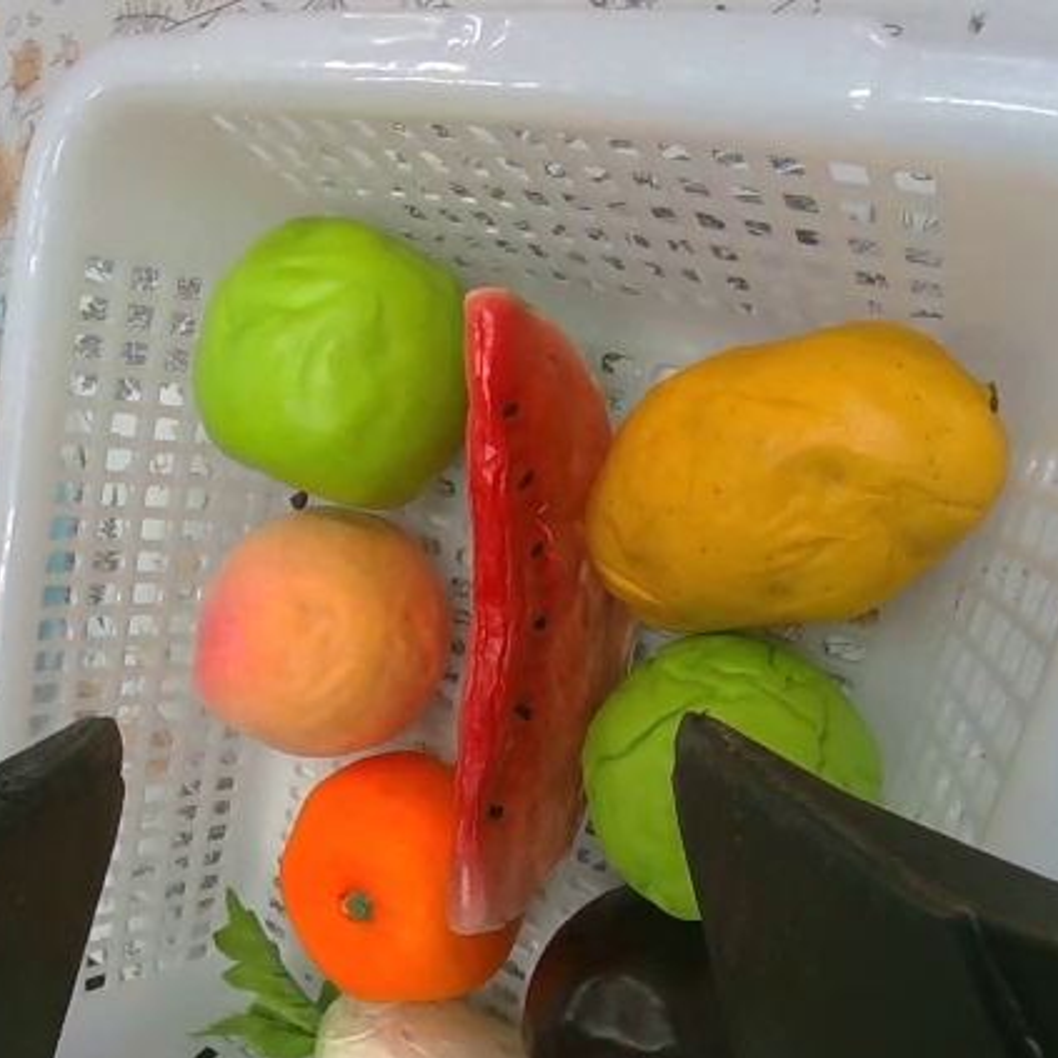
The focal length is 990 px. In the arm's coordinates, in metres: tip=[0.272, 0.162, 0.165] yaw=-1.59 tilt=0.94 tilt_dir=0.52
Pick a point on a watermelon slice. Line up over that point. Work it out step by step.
Watermelon slice: pixel (551, 639)
Going straight down, the gripper lands at: (642, 657)
Offset right in the picture ~ -0.025 m
Offset up in the picture ~ 0.002 m
Picture right, in the arm's axes = (cos(yaw), sin(yaw)) = (cos(-1.59), sin(-1.59)) = (-0.019, -1.000)
Picture up, in the arm's axes = (-sin(yaw), cos(yaw)) = (1.000, -0.019)
Move = offset right * picture right + offset up * picture up = -0.025 * (-0.019, -1.000) + 0.002 * (1.000, -0.019) = (0.002, 0.025) m
New position = tip + move = (0.272, 0.162) + (0.002, 0.025) = (0.274, 0.187) m
Distance to move = sqrt(0.002**2 + 0.025**2) = 0.025 m
Lined up to begin with (within 0.02 m)? 0.025 >= 0.02, so no
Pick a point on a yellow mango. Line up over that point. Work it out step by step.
Yellow mango: pixel (786, 481)
Going straight down, the gripper lands at: (642, 657)
Offset right in the picture ~ 0.034 m
Offset up in the picture ~ 0.040 m
Picture right, in the arm's axes = (cos(yaw), sin(yaw)) = (cos(-1.59), sin(-1.59)) = (-0.019, -1.000)
Picture up, in the arm's axes = (-sin(yaw), cos(yaw)) = (1.000, -0.019)
Move = offset right * picture right + offset up * picture up = 0.034 * (-0.019, -1.000) + 0.040 * (1.000, -0.019) = (0.039, -0.035) m
New position = tip + move = (0.272, 0.162) + (0.039, -0.035) = (0.311, 0.127) m
Distance to move = sqrt(0.039**2 + (-0.035)**2) = 0.052 m
Lined up to begin with (within 0.02 m)? 0.052 >= 0.02, so no
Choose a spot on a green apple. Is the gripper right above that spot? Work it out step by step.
Green apple: pixel (331, 376)
Going straight down, the gripper lands at: (642, 657)
Offset right in the picture ~ -0.070 m
Offset up in the picture ~ 0.066 m
Picture right, in the arm's axes = (cos(yaw), sin(yaw)) = (cos(-1.59), sin(-1.59)) = (-0.019, -1.000)
Picture up, in the arm's axes = (-sin(yaw), cos(yaw)) = (1.000, -0.019)
Move = offset right * picture right + offset up * picture up = -0.070 * (-0.019, -1.000) + 0.066 * (1.000, -0.019) = (0.067, 0.069) m
New position = tip + move = (0.272, 0.162) + (0.067, 0.069) = (0.339, 0.231) m
Distance to move = sqrt(0.067**2 + 0.069**2) = 0.096 m
Lined up (within 0.02 m)? 0.096 >= 0.02, so no
